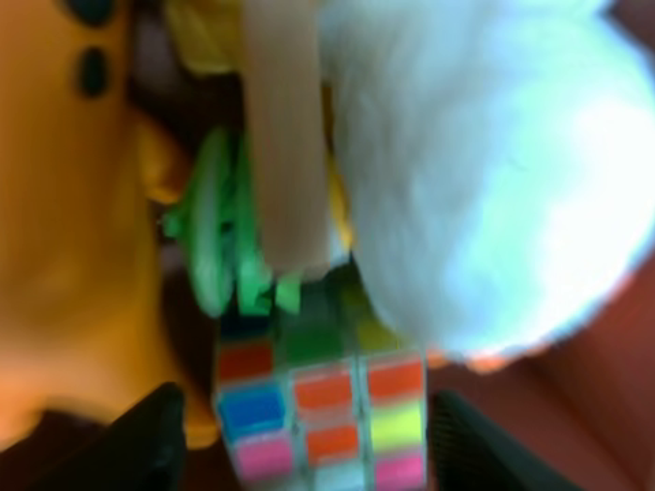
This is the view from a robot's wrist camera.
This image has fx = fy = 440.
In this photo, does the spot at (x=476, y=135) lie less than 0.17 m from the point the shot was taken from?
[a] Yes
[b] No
a
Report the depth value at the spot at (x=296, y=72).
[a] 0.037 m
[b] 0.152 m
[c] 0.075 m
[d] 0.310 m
c
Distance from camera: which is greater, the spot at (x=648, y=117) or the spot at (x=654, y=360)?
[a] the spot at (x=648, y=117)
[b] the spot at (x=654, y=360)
b
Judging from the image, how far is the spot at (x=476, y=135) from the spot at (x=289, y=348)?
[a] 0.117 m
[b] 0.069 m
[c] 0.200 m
b
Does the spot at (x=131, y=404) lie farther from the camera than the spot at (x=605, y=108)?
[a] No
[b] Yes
b
